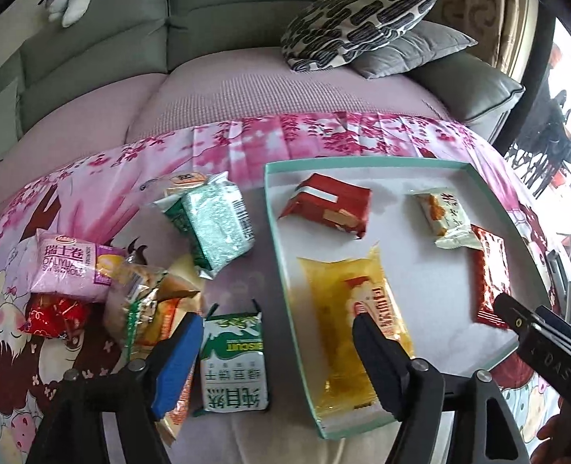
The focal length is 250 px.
Which sits in front relative to the camera, point (239,163) or point (408,132)?
=> point (239,163)
Judge whether point (322,301) lies more than 6.5 centimeters away from the camera.
=> yes
Need the farther of point (394,95) and point (200,431) from the camera.
=> point (394,95)
quick q: point (124,158) farther from cam than point (336,59)?
=> no
Could you work out the distance between point (394,95) and point (239,163)? Answer in cm.
=> roughly 39.3 centimeters
